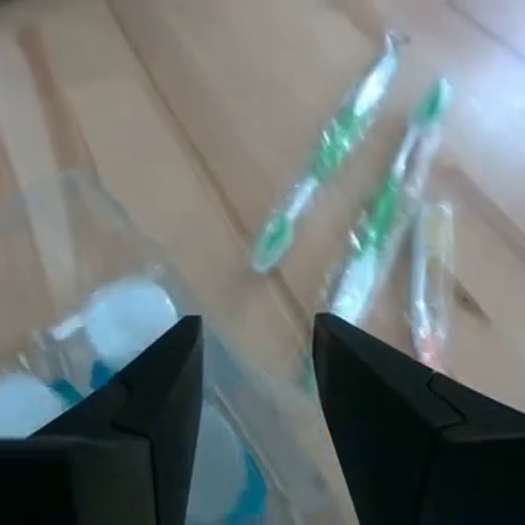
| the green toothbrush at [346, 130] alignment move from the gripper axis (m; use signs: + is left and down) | (-0.06, -0.03) |
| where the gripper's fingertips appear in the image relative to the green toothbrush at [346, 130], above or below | below |
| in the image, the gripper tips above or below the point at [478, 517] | above |
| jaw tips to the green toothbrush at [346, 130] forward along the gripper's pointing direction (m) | 0.18 |
